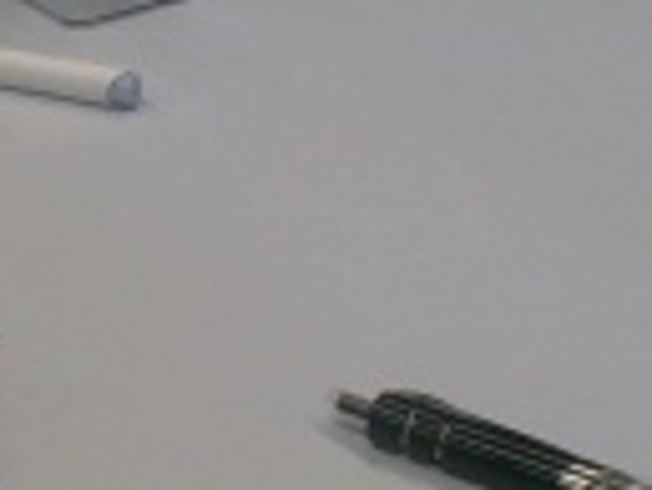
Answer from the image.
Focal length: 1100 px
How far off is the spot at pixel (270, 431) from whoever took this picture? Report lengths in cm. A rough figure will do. Close to 24 cm.
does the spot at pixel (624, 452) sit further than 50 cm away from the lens nope
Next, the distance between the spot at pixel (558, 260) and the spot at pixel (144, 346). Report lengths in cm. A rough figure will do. 12 cm or so.
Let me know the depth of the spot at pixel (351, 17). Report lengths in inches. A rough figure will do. It's roughly 18 in from the lens.
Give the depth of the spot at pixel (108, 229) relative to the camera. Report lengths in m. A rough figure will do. 0.31 m or so.
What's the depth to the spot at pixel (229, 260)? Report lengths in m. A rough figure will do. Around 0.30 m.
